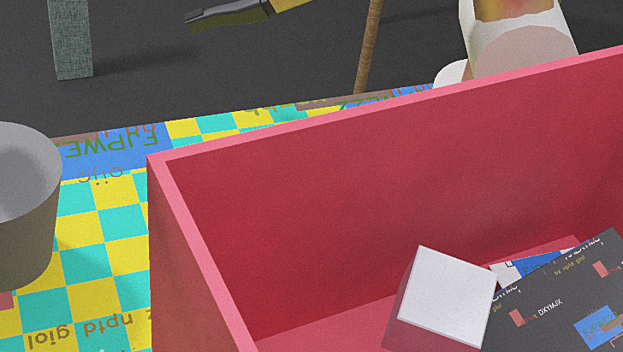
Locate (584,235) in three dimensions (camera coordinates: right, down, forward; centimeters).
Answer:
(24.4, 5.3, 76.7)

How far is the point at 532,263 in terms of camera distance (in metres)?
0.697

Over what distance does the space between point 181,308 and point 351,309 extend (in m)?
0.228

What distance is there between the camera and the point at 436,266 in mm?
570

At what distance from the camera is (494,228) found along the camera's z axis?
2.318 feet

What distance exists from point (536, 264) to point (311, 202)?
0.228m

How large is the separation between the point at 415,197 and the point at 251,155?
0.159m

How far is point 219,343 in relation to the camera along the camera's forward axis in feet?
1.422

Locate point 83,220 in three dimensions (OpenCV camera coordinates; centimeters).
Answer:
(-19.2, 3.8, 73.1)

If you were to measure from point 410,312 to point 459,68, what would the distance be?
0.397m

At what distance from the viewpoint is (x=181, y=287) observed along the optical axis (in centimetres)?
48.2

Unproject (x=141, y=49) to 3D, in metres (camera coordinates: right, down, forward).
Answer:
(-0.438, -0.326, 2.233)

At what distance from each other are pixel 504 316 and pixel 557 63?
0.591ft

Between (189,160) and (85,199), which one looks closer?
(189,160)

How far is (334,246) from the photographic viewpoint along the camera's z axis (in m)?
0.619

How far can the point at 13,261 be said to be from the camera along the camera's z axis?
642 millimetres

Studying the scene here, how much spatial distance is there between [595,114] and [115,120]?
154.4cm

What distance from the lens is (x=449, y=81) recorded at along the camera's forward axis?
2.843ft

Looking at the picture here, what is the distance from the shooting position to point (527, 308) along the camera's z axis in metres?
0.604
